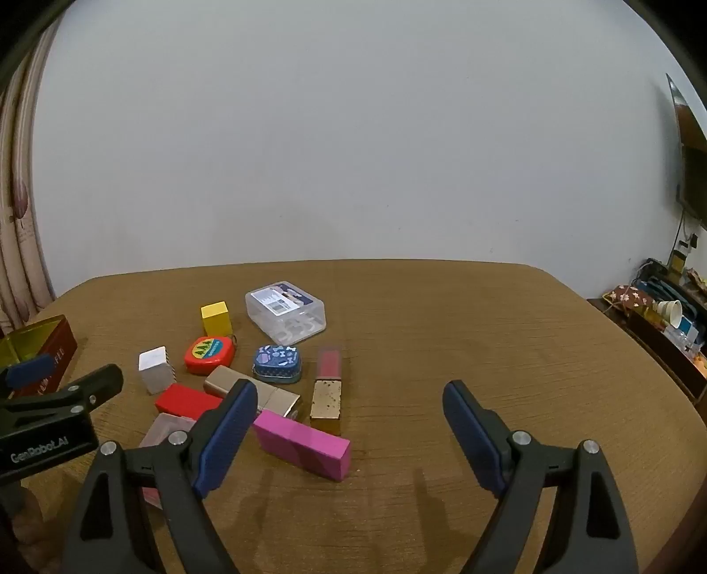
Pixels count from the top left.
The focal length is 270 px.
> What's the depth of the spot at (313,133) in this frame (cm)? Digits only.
42.5
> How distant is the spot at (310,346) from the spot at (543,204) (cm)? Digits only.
59.5
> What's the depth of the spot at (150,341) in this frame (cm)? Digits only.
26.9
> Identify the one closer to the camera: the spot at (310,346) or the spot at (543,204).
spot at (310,346)
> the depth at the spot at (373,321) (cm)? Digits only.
31.9
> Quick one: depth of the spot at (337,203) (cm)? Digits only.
48.5
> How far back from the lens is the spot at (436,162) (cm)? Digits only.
45.4
